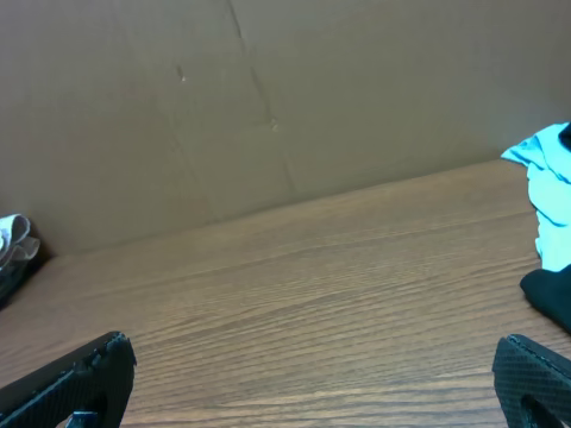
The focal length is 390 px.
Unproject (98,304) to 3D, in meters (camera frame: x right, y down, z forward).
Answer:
(-0.256, 0.125, 0.547)

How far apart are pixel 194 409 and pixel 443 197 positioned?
0.396m

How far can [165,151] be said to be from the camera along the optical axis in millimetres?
626

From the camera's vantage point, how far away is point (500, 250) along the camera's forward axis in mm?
385

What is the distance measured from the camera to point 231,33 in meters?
0.531

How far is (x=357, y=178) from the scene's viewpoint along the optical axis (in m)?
0.623

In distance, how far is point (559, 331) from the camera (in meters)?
0.281

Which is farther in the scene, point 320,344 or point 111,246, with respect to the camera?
point 111,246

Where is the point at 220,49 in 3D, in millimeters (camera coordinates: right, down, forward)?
(-89, -230, 542)

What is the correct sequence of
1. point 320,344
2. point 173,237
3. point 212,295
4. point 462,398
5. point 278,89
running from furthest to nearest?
point 173,237 → point 278,89 → point 212,295 → point 320,344 → point 462,398

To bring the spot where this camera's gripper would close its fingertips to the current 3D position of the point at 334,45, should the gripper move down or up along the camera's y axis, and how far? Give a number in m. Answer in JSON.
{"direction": "up", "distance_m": 0.268}

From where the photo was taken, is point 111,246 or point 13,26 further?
point 111,246

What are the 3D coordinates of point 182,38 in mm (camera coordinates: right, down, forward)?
(-140, -242, 539)

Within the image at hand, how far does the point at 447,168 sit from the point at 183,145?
0.420m

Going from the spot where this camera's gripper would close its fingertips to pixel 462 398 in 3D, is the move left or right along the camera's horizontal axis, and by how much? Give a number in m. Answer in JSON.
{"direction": "right", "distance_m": 0.117}

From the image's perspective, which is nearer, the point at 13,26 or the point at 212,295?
the point at 212,295

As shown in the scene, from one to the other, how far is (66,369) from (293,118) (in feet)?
1.774

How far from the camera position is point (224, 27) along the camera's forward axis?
528 mm

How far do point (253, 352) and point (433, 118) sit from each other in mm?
421

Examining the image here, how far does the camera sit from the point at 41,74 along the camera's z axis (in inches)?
22.81

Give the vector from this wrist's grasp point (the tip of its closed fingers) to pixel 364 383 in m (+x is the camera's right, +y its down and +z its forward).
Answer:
(0.056, 0.098, 0.204)

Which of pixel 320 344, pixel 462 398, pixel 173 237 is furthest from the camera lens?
pixel 173 237

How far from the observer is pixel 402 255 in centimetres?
43.2

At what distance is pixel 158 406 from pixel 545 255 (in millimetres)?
379

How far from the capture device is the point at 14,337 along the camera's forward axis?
0.538 metres

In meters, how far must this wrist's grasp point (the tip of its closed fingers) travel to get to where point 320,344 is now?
0.271

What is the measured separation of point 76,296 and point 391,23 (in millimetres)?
595
